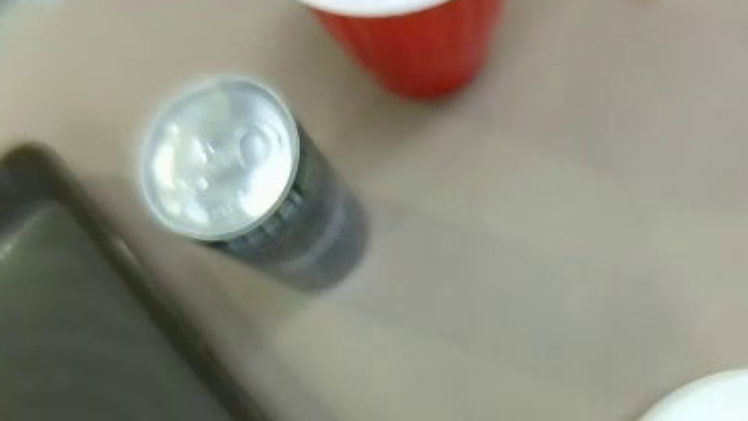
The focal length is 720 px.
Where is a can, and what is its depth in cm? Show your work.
Position in the image: (235, 175)
Endpoints: (228, 253), (291, 112)
Span in pixels = √((291 - 228)² + (253 - 112)²) = 154 px
True span ≈ 4.6 cm
Distance from the camera = focal length × true span / span in pixels = 720 × 4.6 / 154 = 21.5 cm
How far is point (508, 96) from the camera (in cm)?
31.1
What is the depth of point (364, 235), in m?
0.306
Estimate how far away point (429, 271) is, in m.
0.304
